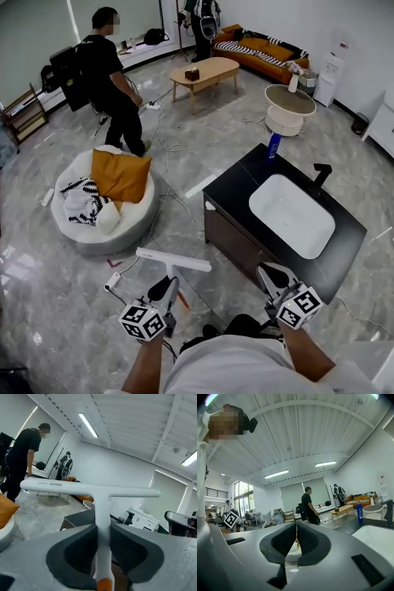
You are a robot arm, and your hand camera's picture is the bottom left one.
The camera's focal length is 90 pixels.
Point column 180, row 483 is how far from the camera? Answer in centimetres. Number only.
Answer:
271.1
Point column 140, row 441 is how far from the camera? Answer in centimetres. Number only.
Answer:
238.3
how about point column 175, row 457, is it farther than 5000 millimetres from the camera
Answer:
No.
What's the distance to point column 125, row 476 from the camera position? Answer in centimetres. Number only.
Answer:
345.2
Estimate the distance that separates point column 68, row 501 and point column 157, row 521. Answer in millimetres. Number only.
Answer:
2991
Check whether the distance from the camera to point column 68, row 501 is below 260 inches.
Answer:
Yes.
